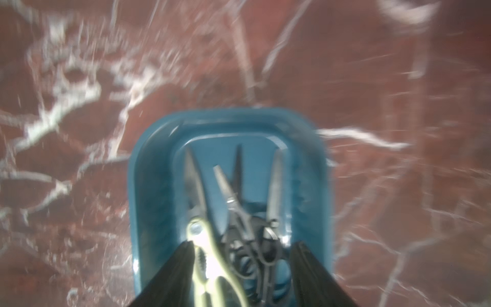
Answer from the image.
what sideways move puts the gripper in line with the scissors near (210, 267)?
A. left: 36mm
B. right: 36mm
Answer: A
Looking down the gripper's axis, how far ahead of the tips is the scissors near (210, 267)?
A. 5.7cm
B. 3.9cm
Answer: A
